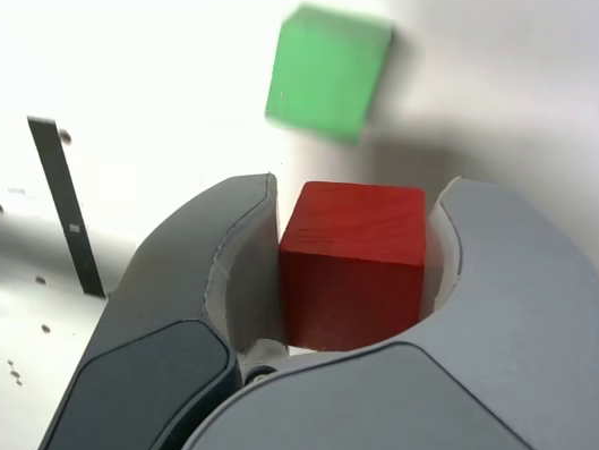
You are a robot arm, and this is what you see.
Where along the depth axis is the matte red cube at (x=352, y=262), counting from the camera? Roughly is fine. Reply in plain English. As far as I can tell, the matte red cube at (x=352, y=262) is 0.11m from the camera.
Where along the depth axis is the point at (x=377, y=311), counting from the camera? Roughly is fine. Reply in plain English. As far as I can tell, the point at (x=377, y=311) is 0.12m from the camera.
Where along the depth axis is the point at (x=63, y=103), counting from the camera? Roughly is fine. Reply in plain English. As far as I can tell, the point at (x=63, y=103) is 0.25m from the camera.
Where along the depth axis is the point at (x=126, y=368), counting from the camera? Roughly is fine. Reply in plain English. As far as I can tell, the point at (x=126, y=368) is 0.07m from the camera.
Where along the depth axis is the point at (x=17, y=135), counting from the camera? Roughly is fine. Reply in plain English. As far as I can tell, the point at (x=17, y=135) is 0.27m from the camera.
